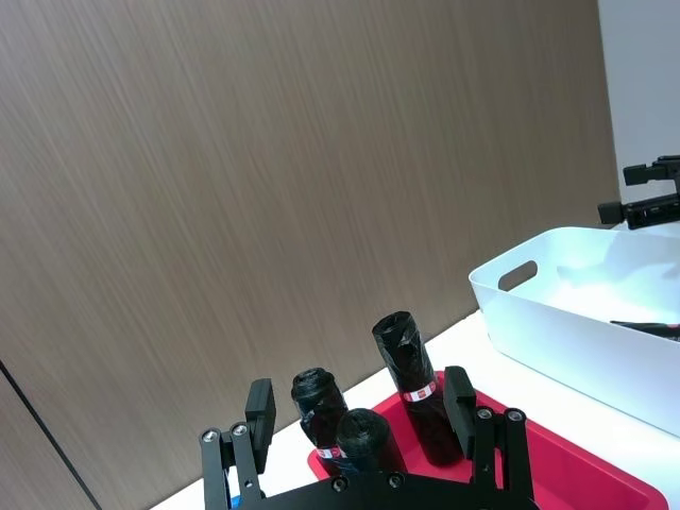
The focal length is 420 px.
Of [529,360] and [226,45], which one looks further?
[529,360]

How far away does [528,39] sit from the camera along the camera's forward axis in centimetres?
68.2

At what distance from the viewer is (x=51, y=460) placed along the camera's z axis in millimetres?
457

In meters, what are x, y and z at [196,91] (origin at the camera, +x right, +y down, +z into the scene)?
(-0.167, -0.181, 0.477)

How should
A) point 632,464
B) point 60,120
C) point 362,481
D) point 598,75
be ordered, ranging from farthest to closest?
point 598,75 > point 60,120 > point 632,464 > point 362,481

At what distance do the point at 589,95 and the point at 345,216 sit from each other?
0.538 m

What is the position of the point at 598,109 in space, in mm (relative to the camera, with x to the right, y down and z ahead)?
(480, -261, 776)

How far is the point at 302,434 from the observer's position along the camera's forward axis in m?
0.559

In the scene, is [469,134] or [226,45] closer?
[226,45]

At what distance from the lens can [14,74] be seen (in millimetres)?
406

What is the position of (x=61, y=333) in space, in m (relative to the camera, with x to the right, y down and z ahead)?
(-0.304, 0.090, 0.448)

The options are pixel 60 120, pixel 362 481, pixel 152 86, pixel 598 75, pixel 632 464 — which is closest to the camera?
pixel 362 481

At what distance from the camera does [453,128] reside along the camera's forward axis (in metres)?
0.639

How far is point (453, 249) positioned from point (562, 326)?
0.817 ft

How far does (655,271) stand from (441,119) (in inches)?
13.80

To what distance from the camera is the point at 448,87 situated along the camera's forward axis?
62.7 cm

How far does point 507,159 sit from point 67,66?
2.032 feet

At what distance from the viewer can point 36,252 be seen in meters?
0.430

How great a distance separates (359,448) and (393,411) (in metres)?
0.181

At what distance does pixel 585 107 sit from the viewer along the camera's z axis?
760 mm

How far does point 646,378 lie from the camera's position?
38.0 centimetres

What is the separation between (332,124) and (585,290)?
0.446 m

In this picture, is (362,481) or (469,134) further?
(469,134)
